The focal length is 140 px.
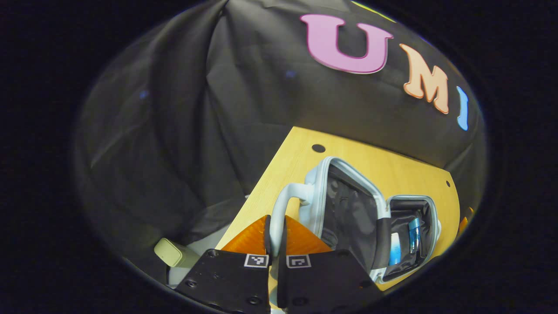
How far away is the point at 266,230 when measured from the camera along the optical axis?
10.4 centimetres

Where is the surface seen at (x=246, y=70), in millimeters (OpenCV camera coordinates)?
(-122, -371, 408)

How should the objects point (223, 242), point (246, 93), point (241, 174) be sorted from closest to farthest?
1. point (223, 242)
2. point (246, 93)
3. point (241, 174)

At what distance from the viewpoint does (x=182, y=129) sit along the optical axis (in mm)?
393

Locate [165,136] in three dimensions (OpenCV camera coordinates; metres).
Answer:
(-0.373, -0.086, 0.337)

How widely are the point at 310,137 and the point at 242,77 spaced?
14.45 inches

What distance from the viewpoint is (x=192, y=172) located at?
479 millimetres

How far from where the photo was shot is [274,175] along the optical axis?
36.7 cm

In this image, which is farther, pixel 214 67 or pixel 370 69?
pixel 214 67

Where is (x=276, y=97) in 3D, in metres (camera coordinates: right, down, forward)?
(-0.010, -0.262, 0.477)

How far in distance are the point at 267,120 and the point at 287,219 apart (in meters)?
0.510

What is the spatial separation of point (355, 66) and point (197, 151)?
2.147 feet

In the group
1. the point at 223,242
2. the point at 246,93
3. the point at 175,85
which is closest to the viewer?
the point at 223,242

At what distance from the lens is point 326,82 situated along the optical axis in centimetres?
37.1

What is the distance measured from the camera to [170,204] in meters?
0.390

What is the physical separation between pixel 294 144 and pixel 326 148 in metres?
0.111

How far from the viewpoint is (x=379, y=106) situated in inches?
13.88

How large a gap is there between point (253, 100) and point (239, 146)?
0.779ft

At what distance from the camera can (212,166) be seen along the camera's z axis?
551 mm

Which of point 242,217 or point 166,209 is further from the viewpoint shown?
point 166,209

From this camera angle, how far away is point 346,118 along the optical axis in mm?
445

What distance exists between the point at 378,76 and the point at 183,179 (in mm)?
806
